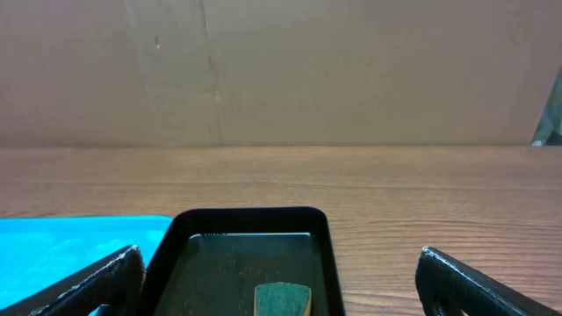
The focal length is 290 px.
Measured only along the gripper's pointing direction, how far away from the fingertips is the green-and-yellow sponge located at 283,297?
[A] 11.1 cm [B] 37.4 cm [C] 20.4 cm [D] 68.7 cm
A
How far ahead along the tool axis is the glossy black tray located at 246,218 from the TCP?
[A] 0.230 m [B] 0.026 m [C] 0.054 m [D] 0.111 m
A
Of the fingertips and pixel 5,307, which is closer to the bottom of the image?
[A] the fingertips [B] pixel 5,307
B
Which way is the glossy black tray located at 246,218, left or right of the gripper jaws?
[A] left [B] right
A
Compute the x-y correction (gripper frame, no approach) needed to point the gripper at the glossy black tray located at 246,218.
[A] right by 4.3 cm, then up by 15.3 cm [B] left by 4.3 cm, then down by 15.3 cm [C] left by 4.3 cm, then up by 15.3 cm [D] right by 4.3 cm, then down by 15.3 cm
B
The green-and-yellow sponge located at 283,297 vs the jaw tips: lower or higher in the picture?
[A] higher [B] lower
B
